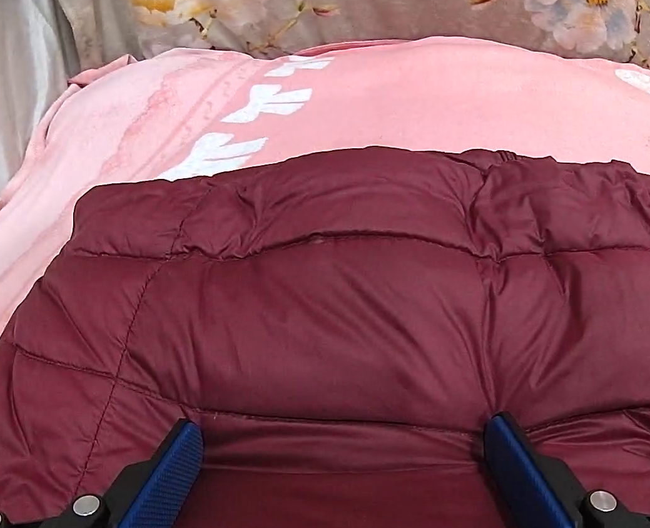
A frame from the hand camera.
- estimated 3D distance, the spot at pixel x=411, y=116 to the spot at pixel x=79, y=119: 470 mm
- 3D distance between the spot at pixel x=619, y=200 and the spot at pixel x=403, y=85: 355 mm
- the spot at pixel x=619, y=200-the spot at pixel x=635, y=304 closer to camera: The spot at pixel x=635, y=304
